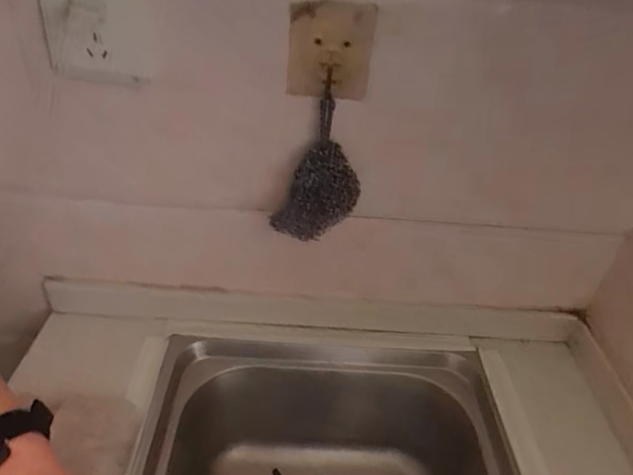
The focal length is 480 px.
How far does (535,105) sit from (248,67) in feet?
0.841

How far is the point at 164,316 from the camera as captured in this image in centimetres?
59.8

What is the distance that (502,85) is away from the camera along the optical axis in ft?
1.164

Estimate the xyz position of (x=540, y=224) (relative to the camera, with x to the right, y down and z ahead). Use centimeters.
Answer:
(25.7, -1.5, 55.1)

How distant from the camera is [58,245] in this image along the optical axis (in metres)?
0.557

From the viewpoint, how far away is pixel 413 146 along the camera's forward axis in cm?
47.4

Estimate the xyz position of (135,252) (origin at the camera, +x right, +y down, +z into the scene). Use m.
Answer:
(-0.211, 0.017, 0.556)

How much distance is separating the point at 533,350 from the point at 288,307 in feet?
1.116

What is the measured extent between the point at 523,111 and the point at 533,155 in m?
0.085

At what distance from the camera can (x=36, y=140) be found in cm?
47.6

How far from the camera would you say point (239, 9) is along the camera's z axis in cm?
40.5

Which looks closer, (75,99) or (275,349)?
(75,99)

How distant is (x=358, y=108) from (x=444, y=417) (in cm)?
38.5

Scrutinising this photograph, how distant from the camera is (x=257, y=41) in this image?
425 millimetres

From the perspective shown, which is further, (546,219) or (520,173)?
(546,219)

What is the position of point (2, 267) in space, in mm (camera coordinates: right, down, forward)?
(-380, 36, 578)

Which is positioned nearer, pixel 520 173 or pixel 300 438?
pixel 520 173

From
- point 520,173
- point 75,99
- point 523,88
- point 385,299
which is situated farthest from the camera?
point 385,299

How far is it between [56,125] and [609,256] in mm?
628

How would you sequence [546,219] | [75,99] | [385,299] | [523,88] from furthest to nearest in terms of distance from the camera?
1. [385,299]
2. [546,219]
3. [75,99]
4. [523,88]

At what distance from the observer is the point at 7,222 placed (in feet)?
1.795

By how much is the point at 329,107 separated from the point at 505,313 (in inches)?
14.94

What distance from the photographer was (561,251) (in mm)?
578
